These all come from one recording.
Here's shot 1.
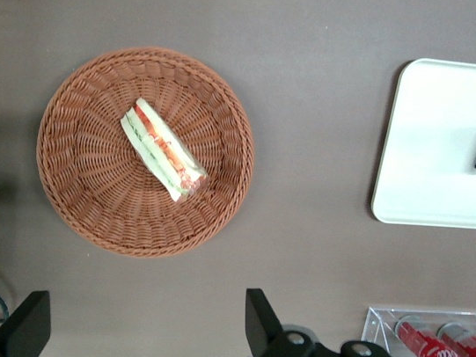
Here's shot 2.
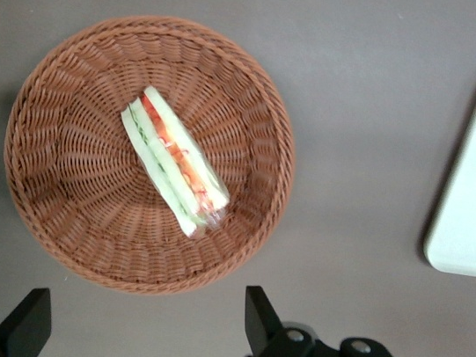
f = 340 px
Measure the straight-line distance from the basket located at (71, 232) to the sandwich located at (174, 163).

They're about 6.6 inches apart.

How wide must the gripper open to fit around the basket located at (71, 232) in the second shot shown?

Just about 11.4 inches.

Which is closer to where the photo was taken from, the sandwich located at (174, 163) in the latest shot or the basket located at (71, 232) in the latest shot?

The sandwich is closer to the camera.

